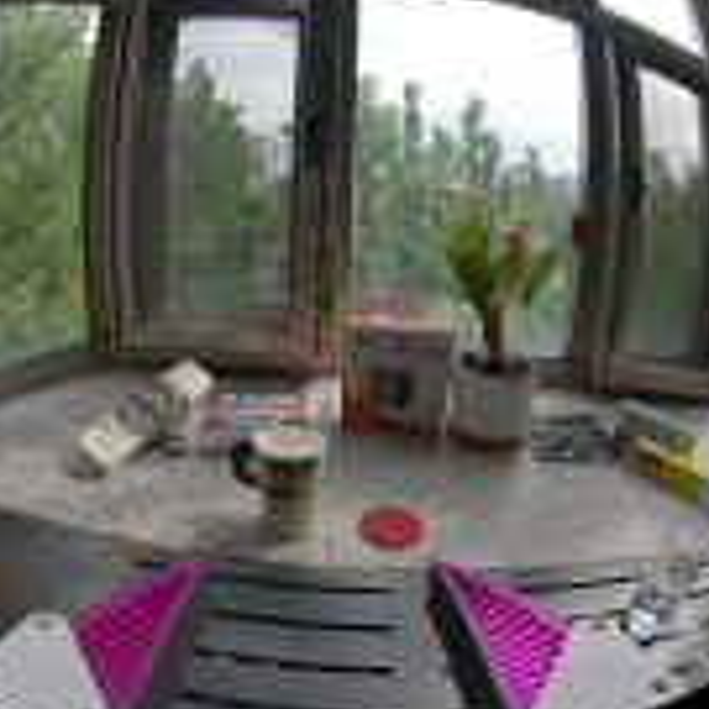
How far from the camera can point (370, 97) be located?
1046 millimetres

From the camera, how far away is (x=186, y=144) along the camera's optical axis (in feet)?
3.417

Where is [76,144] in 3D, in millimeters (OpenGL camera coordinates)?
(-732, 590, -976)

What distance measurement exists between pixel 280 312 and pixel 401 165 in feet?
1.615

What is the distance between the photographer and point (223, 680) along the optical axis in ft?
1.124

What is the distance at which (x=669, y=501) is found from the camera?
663 millimetres

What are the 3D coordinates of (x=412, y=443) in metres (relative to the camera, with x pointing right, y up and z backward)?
(0.112, -0.168, -0.863)

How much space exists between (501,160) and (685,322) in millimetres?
776

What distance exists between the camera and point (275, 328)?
1174 mm

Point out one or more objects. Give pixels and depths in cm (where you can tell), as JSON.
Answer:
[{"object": "flat red disc", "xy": [391, 527], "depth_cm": 60.3}, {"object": "pink-and-white box", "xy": [396, 370], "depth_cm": 87.1}, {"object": "grey window ledge", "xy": [39, 470]}]

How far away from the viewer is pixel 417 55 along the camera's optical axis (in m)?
1.010

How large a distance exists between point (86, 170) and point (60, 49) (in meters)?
0.394

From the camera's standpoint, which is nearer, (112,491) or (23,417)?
(112,491)

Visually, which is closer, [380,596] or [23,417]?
[380,596]

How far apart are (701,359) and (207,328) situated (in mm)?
1534

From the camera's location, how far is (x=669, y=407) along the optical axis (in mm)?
1136

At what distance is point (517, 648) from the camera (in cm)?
8.7

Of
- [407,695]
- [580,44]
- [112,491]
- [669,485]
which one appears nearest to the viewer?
[407,695]
